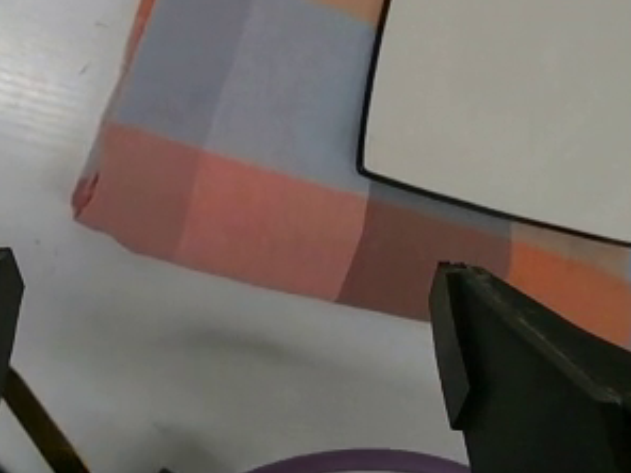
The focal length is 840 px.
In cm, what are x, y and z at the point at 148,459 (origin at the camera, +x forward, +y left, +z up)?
(49.0, 9.8, -12.9)

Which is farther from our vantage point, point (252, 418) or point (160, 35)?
point (252, 418)

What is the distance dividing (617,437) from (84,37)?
0.416m

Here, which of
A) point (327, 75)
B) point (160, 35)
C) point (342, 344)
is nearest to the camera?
point (160, 35)

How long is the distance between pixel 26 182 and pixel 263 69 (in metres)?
0.146

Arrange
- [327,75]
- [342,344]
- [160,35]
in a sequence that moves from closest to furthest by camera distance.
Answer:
[160,35] < [327,75] < [342,344]

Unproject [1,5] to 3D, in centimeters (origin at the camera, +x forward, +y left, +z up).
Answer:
(42.9, 16.8, 12.3)

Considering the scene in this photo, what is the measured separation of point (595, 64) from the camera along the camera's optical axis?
1.805 feet

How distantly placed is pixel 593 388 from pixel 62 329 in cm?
41.2

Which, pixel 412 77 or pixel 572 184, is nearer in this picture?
pixel 412 77

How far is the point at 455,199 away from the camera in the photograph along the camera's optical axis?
1.714 ft

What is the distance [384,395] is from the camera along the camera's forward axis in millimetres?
541

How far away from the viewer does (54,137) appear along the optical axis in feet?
1.468

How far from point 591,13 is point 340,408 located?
0.978ft

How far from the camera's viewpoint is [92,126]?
45.5 cm

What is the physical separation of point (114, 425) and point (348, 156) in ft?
0.678

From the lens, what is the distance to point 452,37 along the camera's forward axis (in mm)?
509

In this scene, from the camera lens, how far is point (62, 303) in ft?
1.515

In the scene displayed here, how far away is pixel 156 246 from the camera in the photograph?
0.463 metres

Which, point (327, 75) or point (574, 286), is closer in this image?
point (327, 75)

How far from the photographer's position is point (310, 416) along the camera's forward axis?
1.720ft

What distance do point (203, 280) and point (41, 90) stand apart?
0.465 ft

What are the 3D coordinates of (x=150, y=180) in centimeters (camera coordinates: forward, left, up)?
(45.5, 9.1, 3.1)
